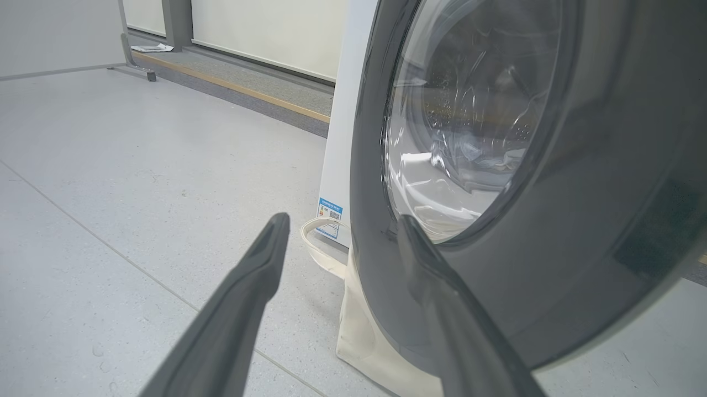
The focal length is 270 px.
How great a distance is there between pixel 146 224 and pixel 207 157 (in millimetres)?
419

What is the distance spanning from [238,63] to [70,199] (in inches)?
60.47

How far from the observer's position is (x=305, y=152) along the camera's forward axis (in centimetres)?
125.7

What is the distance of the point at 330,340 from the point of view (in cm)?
56.6

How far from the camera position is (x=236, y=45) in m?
1.894

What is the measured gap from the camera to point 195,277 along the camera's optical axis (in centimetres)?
62.1

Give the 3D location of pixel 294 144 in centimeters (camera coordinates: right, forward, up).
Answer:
(-29.4, 130.3, 33.2)

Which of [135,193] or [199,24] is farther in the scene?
[199,24]

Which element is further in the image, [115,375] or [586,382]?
[586,382]

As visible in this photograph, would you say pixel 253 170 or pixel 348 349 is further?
pixel 253 170

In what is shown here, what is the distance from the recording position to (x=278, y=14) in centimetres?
166.5

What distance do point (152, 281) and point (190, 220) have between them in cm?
22.3

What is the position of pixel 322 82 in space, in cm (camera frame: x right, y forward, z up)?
(-21.2, 174.7, 85.9)

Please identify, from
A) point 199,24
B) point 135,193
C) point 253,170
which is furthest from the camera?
point 199,24

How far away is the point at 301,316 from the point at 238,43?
6.793ft

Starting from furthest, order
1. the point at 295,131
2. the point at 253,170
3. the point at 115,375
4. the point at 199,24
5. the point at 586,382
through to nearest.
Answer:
1. the point at 199,24
2. the point at 295,131
3. the point at 253,170
4. the point at 586,382
5. the point at 115,375

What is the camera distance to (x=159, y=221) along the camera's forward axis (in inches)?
28.91

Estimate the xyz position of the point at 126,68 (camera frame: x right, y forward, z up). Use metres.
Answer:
(-1.525, 1.693, 0.969)

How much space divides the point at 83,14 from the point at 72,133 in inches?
34.42

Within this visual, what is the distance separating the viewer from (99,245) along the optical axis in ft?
2.048

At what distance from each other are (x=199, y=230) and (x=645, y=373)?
4.038 ft

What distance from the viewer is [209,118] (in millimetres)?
1361

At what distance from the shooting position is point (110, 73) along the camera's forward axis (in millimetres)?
1652
